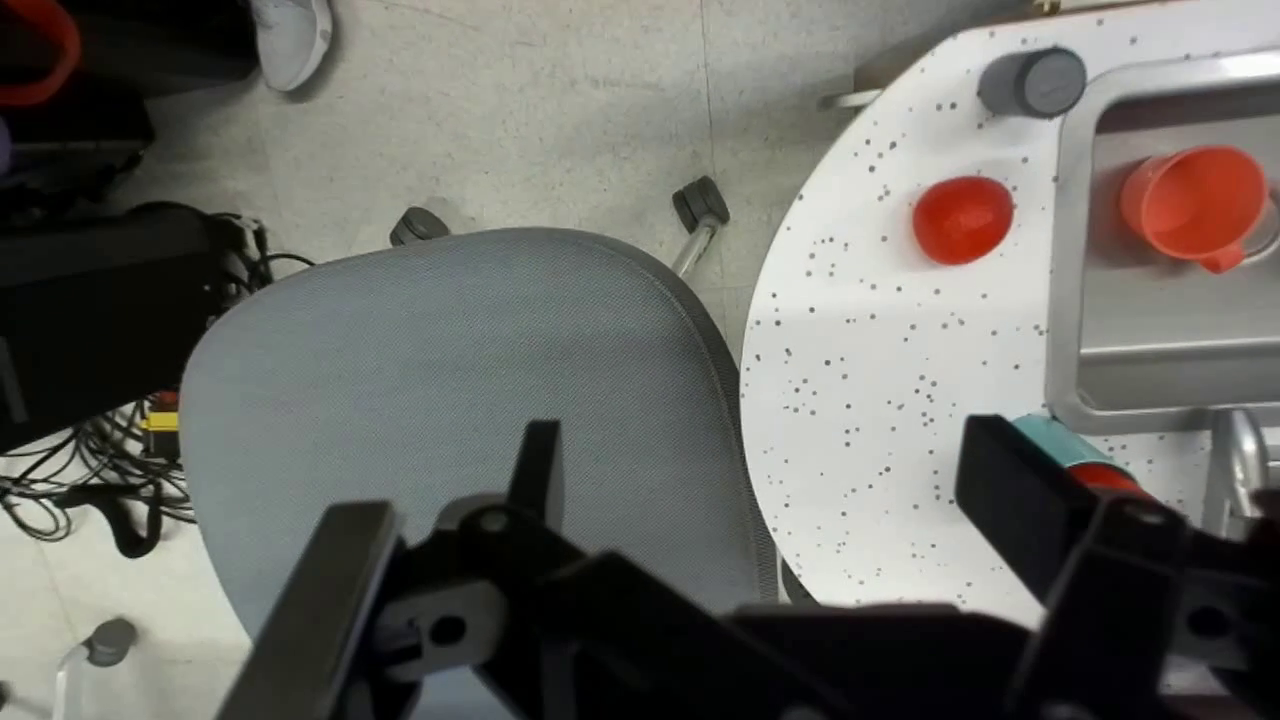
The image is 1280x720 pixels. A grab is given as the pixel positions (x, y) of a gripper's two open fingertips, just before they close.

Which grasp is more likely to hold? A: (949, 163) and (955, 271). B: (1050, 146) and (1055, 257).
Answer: A

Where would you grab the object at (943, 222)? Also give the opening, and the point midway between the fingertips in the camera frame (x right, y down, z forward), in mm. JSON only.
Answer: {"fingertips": [[914, 273], [1002, 156]], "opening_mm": 67, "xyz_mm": [157, -71, 363]}

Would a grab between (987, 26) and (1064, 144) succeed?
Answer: Yes

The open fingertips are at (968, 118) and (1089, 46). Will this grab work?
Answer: Yes

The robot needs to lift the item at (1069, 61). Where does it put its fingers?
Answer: [[1019, 143], [1032, 24]]

